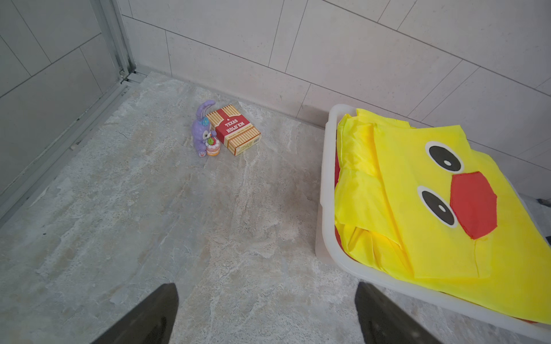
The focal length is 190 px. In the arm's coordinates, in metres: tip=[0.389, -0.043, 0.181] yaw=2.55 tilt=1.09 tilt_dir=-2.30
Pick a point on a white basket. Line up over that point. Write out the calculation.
White basket: at (328, 240)
Where the gripper would land: (233, 306)
Offset right in the picture ≈ 0.080 m
Offset up in the picture ≈ 0.049 m
Picture right, in the arm's axes = (cos(yaw), sin(yaw)) = (cos(2.55), sin(2.55)) = (-0.830, 0.558)
Picture up, in the arm's axes = (-sin(yaw), cos(yaw)) = (-0.558, -0.830)
Move = offset right × picture right + offset up × picture up = 0.080 × (-0.830, 0.558) + 0.049 × (-0.558, -0.830) = (-0.094, 0.004) m
New position = tip + move = (0.389, -0.043) + (-0.094, 0.004) = (0.295, -0.039) m
Length of the move = √((-0.094)² + 0.004²) = 0.094 m
Already lined up (within 0.02 m)? 0.094 ≥ 0.02, so no
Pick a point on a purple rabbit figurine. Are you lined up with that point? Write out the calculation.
Purple rabbit figurine: at (201, 133)
Where the gripper would land: (233, 306)
Offset right in the picture ≈ -0.075 m
Offset up in the picture ≈ 0.211 m
Picture right, in the arm's axes = (cos(yaw), sin(yaw)) = (cos(2.55), sin(2.55)) = (-0.830, 0.558)
Picture up, in the arm's axes = (-sin(yaw), cos(yaw)) = (-0.558, -0.830)
Move = offset right × picture right + offset up × picture up = -0.075 × (-0.830, 0.558) + 0.211 × (-0.558, -0.830) = (-0.055, -0.217) m
New position = tip + move = (0.389, -0.043) + (-0.055, -0.217) = (0.334, -0.260) m
Length of the move = √((-0.055)² + (-0.217)²) = 0.224 m
Lined up (within 0.02 m)? 0.224 ≥ 0.02, so no
